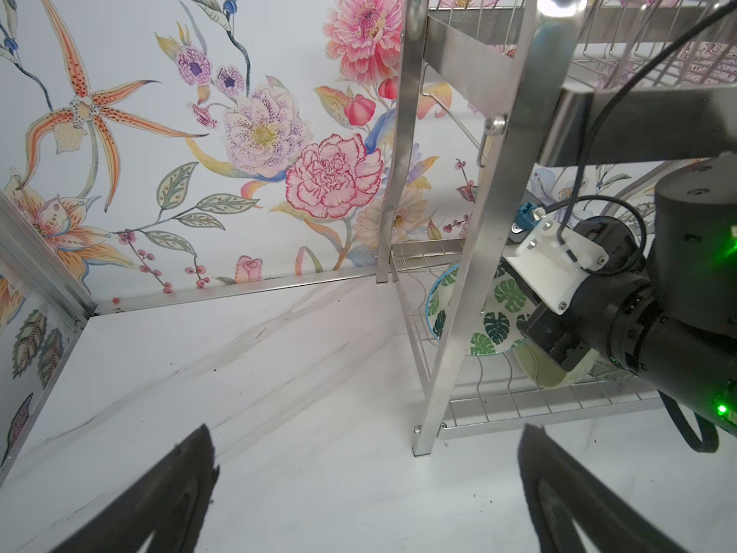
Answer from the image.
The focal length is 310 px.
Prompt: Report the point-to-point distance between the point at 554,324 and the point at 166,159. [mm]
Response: 492

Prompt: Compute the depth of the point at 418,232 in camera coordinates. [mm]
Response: 597

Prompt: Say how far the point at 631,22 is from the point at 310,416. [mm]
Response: 546

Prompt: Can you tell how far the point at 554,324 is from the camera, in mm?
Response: 243

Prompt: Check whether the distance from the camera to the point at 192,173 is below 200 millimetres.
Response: No.

